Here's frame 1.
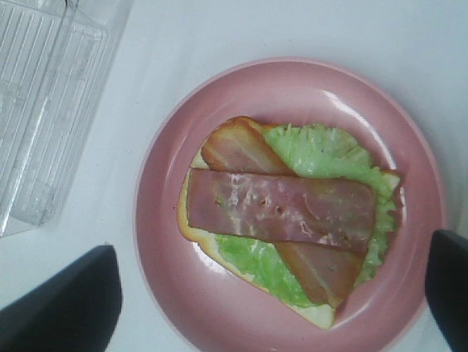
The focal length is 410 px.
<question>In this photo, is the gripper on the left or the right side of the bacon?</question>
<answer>Left</answer>
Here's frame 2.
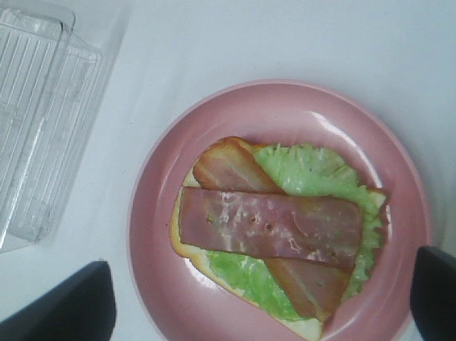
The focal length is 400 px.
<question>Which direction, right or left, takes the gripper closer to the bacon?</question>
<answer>Right</answer>
